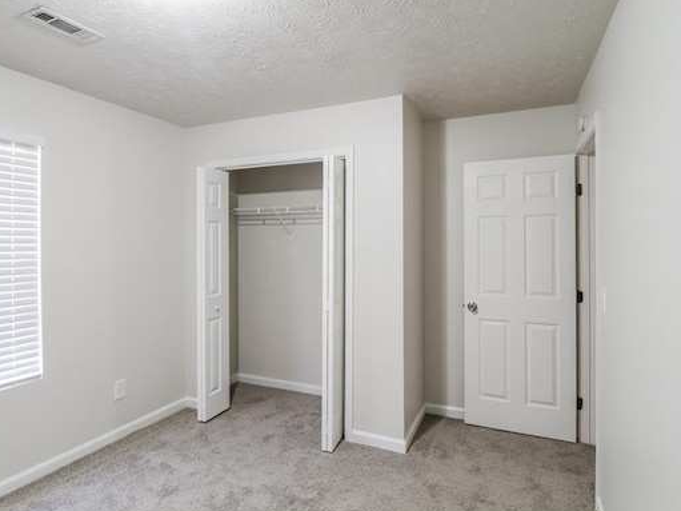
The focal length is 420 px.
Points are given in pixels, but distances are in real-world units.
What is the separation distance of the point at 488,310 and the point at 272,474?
1945 mm

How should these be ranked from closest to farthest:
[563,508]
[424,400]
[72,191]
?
[563,508], [72,191], [424,400]

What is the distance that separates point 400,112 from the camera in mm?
2863

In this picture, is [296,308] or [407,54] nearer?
[407,54]

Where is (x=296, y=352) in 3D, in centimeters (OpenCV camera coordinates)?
(-43, 95, 409)

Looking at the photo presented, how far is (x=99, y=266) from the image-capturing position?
2.91 metres

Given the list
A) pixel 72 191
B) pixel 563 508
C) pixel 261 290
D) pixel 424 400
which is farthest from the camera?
pixel 261 290

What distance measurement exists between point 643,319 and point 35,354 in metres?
3.14

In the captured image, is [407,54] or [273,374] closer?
[407,54]

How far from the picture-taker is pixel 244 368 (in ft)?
14.2

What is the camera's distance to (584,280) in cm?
304

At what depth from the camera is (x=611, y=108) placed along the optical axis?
6.39ft

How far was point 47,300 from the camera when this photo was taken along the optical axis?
2.59m

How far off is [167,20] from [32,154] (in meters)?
1.35

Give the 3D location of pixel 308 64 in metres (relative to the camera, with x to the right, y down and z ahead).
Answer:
(-0.18, -1.08, 2.38)

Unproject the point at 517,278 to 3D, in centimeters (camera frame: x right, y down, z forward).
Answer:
(132, 17, 318)

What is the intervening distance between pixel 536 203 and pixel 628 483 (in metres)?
1.94

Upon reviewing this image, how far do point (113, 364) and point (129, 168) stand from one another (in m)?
1.46

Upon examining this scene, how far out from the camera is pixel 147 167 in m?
3.29

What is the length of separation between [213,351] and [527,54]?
298cm

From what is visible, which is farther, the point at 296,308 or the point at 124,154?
the point at 296,308

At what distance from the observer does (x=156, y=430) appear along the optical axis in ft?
10.4

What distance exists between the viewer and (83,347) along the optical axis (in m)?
2.80
